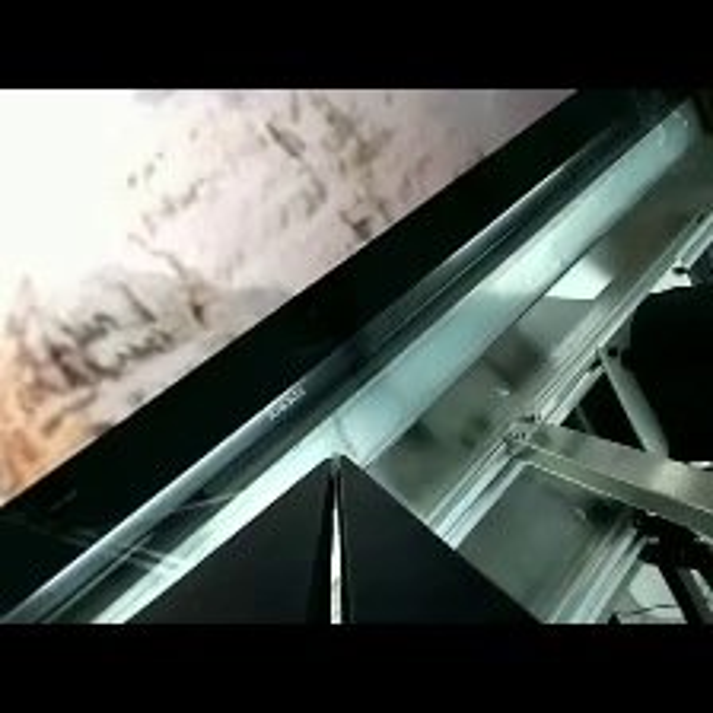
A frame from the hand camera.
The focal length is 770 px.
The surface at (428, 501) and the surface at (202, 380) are 6.5 in apart.
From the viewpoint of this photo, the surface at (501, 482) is 19.6 in away.
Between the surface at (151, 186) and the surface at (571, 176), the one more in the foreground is the surface at (151, 186).
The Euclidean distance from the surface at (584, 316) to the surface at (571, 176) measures 4.6 in.
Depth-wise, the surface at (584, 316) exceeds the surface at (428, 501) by 4.4 in.
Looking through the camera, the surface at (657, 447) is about 23.5 in away.
